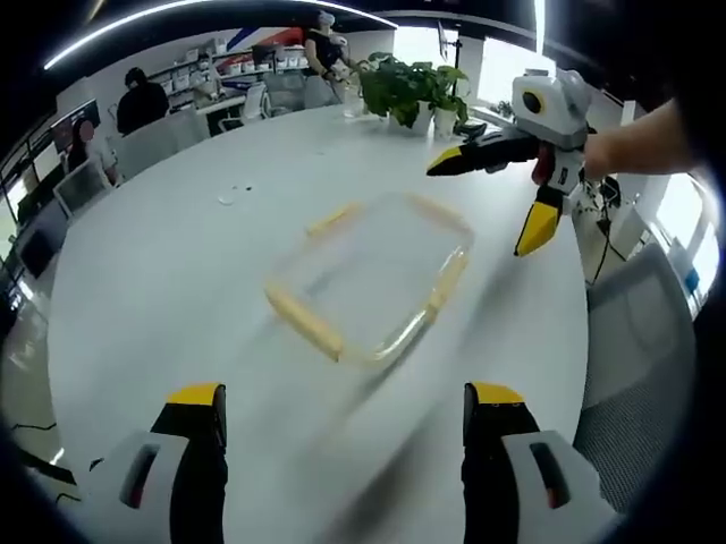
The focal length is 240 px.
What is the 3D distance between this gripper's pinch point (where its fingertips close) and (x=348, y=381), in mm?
64

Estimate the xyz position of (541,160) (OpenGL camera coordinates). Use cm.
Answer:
(20.3, 12.5, -18.1)

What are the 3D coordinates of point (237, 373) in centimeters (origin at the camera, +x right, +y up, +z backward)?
(-10.0, -8.3, -17.4)

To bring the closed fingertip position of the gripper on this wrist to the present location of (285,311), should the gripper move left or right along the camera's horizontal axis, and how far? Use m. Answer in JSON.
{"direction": "left", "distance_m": 0.041}

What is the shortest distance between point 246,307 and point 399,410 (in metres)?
0.168

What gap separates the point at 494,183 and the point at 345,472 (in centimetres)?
59.7

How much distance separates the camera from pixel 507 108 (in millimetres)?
2748

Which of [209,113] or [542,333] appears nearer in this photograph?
[542,333]

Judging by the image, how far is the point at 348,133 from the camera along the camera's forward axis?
64.4 centimetres

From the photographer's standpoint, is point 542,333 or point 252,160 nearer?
point 542,333

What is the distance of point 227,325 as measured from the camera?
8.01 inches

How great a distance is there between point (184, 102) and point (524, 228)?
4992 millimetres

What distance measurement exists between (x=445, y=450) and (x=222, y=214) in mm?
404

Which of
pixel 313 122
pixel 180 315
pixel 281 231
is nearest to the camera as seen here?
pixel 180 315

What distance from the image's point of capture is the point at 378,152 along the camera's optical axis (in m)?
0.525

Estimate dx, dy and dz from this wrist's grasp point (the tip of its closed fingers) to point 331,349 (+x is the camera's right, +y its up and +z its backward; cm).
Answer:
(-1.1, 0.9, -0.3)

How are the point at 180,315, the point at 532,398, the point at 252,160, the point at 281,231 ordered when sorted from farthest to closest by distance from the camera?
1. the point at 252,160
2. the point at 281,231
3. the point at 180,315
4. the point at 532,398

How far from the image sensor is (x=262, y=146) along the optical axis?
0.558 m

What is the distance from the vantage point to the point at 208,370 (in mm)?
171

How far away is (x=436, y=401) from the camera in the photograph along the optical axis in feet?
0.545

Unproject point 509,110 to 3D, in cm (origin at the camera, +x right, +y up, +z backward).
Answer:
(262.1, 278.8, -272.9)

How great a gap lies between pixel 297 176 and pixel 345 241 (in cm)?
21.3

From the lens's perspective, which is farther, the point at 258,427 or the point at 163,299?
the point at 163,299

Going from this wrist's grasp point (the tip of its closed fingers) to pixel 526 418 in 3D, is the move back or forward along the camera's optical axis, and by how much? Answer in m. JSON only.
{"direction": "back", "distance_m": 0.060}

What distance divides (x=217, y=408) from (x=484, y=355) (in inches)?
8.46

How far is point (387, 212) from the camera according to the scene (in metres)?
0.341

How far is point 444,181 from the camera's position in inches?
17.18
